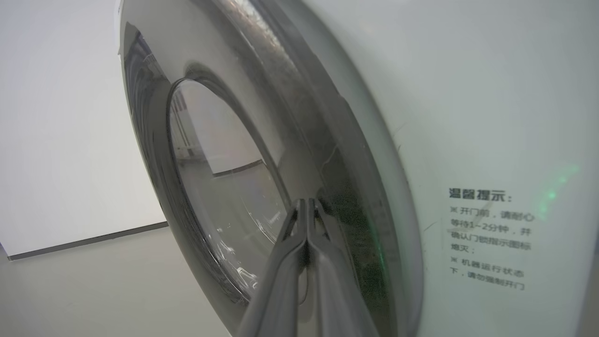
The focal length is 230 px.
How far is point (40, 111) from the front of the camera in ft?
3.007

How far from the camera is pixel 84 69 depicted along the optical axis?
0.967m

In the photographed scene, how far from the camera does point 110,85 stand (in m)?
0.985

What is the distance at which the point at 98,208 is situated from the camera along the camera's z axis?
3.577 ft

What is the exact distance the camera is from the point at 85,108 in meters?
1.003
